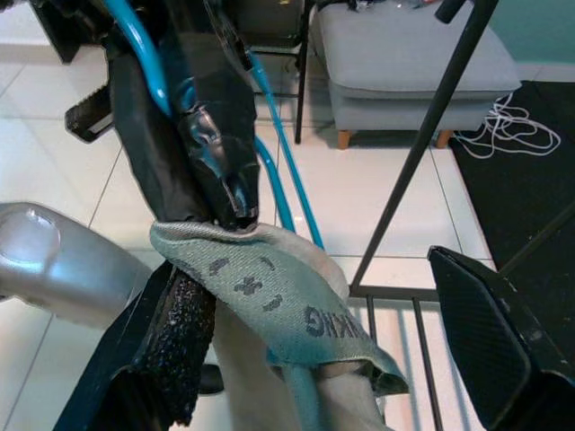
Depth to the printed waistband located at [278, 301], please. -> The depth of the printed waistband located at [278, 301] is 96 mm.
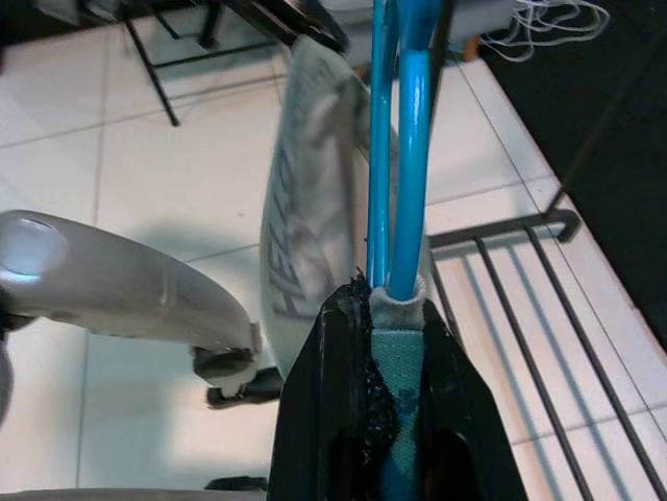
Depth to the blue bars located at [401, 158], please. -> The depth of the blue bars located at [401, 158] is 70 mm.
